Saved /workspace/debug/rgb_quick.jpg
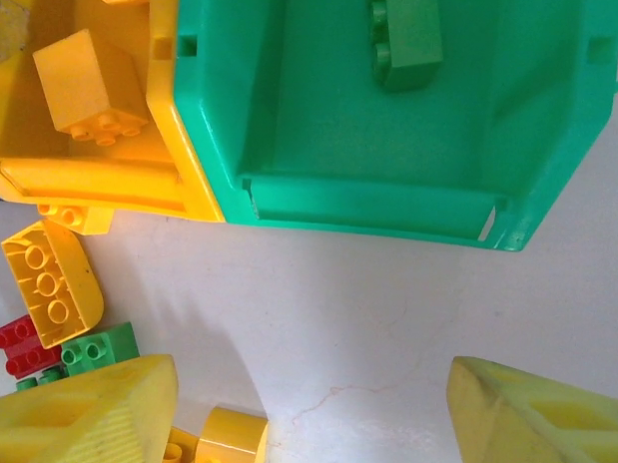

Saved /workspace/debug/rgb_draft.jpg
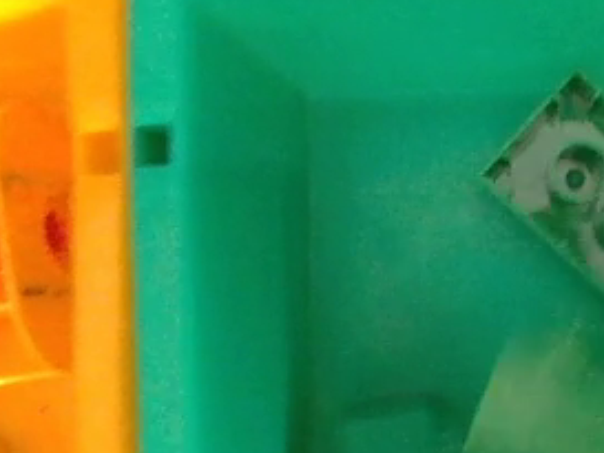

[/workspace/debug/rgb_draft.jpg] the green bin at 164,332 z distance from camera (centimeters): 14.3
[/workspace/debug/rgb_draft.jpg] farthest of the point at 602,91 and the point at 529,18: point at 602,91
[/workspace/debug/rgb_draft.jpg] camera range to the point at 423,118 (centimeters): 21.1
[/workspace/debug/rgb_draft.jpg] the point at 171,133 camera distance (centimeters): 14.6
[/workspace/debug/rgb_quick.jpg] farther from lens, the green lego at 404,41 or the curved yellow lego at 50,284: curved yellow lego
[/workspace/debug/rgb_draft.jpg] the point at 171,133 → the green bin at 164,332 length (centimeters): 3.2
